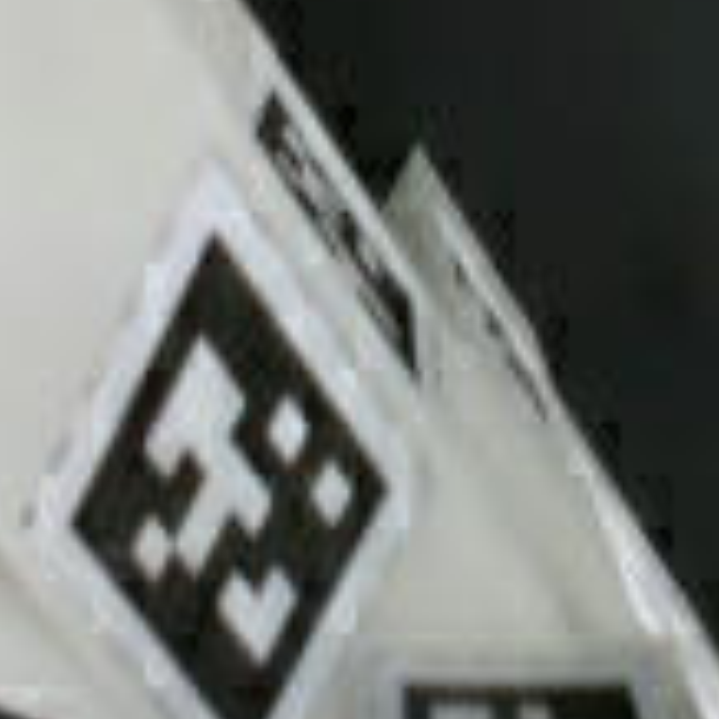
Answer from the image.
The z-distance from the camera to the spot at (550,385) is 193 millimetres.
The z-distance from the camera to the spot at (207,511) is 96 millimetres.
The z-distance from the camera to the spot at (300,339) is 93 millimetres.
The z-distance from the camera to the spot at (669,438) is 195 millimetres.
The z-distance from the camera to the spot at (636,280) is 190 millimetres.
